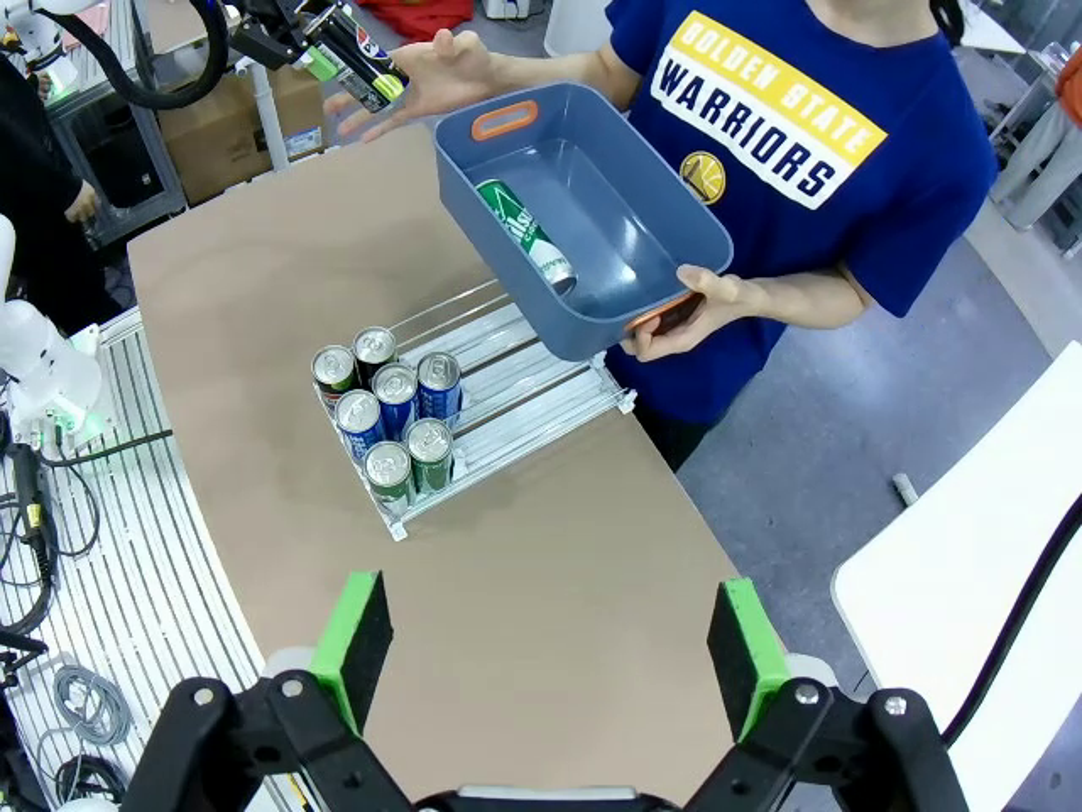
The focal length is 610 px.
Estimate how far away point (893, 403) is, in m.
2.031
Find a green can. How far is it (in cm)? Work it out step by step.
Pixel: (430, 440)
Edge pixels: (411, 459), (452, 450)
Size in the image = sqrt((452 - 411)**2 + (459 - 450)**2) = 42 px
Physical size ~ 4.6 cm
Depth = focal length * physical size / size in the image = 610 * 4.6 / 42 = 66.8 cm
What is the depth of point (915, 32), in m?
0.421
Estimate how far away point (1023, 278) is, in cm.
250.4
